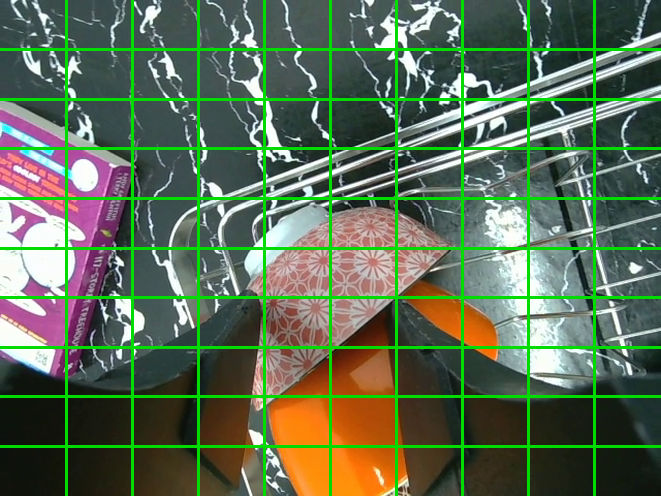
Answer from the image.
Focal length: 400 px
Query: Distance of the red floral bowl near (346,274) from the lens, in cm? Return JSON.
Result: {"value_cm": 14.4}
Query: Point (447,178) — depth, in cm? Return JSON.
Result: {"value_cm": 25.2}
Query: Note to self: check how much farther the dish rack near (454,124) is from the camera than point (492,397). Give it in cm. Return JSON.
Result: {"value_cm": 21.2}
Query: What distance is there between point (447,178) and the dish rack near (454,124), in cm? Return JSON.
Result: {"value_cm": 3.3}
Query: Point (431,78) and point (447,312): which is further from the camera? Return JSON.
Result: {"value": "point (431,78)"}
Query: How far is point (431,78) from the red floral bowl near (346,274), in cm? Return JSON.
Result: {"value_cm": 16.3}
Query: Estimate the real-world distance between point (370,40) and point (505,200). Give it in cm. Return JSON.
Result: {"value_cm": 13.1}
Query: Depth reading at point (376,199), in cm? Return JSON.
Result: {"value_cm": 26.5}
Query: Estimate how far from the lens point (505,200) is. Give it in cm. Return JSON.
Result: {"value_cm": 24.5}
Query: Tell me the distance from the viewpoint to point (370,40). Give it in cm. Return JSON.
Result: {"value_cm": 25.2}
